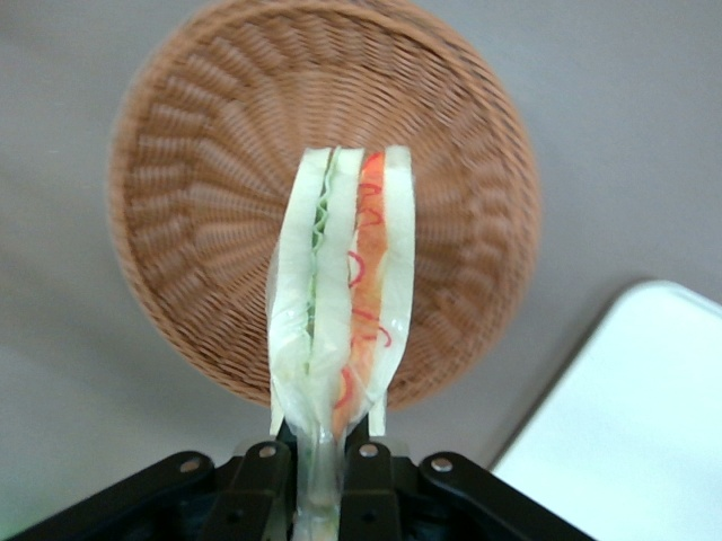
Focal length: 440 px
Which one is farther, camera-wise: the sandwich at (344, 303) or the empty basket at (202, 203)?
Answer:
The empty basket
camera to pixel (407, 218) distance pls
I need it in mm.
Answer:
174 mm
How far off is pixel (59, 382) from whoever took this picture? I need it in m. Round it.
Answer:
0.42 m
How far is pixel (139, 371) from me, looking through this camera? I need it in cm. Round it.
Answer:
41 cm
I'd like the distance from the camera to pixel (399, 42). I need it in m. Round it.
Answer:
0.26 m
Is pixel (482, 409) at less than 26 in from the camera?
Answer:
Yep
